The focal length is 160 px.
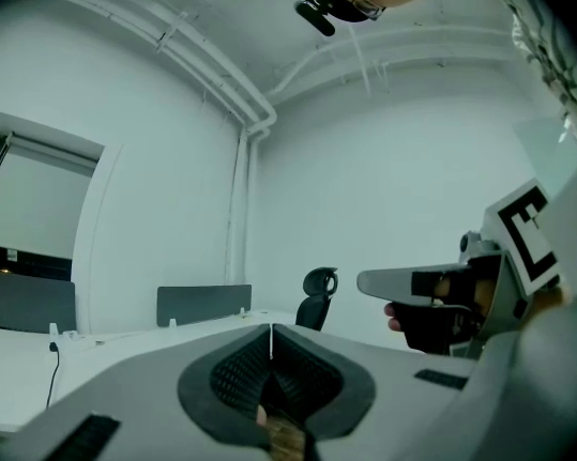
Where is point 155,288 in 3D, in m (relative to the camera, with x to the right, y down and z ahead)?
(-0.793, 0.335, 0.746)

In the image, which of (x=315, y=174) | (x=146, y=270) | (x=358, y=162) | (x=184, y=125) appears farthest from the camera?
(x=315, y=174)

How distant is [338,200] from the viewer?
4.646 ft

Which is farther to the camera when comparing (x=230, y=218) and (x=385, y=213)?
(x=230, y=218)

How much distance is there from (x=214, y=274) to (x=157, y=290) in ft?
1.666

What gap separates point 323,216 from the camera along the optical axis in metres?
1.438

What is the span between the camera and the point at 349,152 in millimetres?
1473

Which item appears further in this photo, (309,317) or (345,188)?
(345,188)

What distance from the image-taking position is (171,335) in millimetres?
597

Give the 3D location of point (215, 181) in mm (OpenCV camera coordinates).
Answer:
(-628, -443, 1315)

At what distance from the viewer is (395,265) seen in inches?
43.65

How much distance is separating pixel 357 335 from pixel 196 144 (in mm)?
2021

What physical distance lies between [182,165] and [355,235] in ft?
4.789

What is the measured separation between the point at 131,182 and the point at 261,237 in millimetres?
1210

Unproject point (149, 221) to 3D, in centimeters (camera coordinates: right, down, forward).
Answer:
(-83.7, -7.1, 78.2)

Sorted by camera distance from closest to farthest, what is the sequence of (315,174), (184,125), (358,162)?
(184,125) → (358,162) → (315,174)

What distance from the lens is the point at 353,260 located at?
1.249 m

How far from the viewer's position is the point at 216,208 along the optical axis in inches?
50.79

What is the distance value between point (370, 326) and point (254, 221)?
1399 millimetres

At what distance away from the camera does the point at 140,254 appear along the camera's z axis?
2.315 ft

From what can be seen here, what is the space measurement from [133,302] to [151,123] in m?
1.191

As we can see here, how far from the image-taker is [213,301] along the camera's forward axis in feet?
3.201

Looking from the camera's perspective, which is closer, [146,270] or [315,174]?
[146,270]
